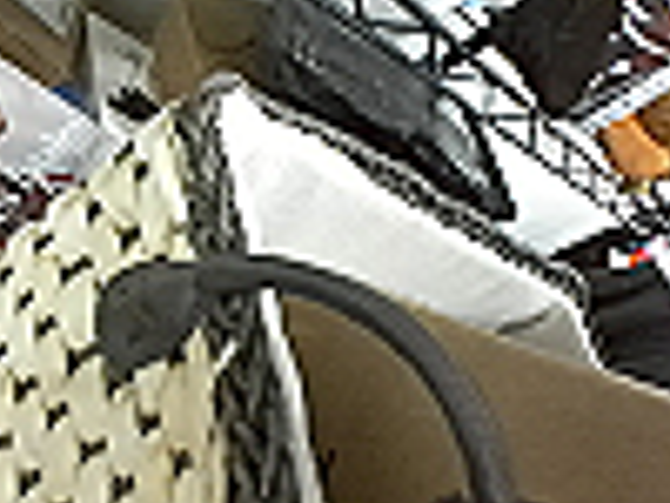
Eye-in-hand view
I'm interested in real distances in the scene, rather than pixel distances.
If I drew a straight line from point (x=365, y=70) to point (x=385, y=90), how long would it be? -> It's about 3.0 cm.
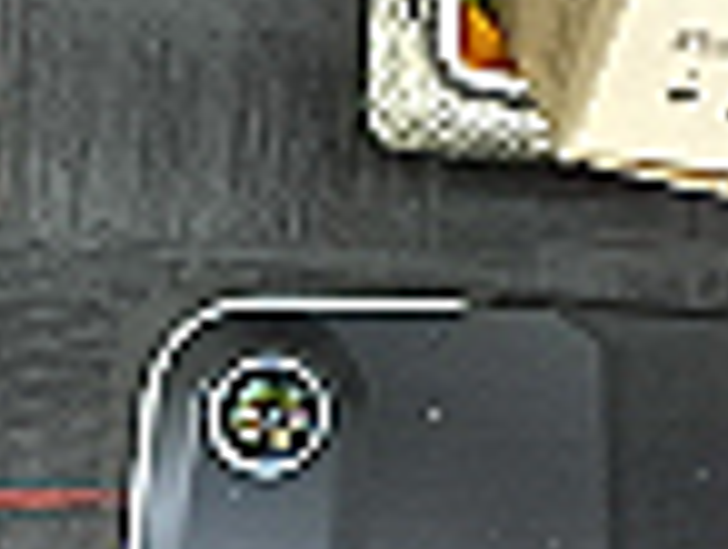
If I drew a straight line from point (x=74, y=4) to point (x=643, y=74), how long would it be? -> It's about 44.0 cm.
